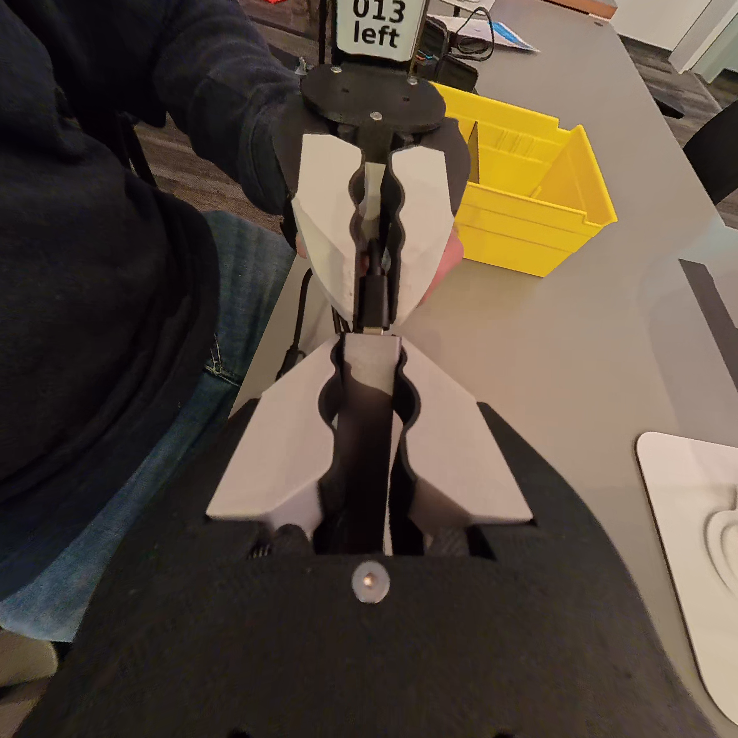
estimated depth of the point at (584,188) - 39.1 cm
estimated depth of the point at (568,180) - 42.5 cm
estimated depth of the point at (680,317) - 43.8 cm
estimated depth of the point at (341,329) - 25.5 cm
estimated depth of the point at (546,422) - 32.4 cm
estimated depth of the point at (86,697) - 3.9 cm
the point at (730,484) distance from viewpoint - 32.1 cm
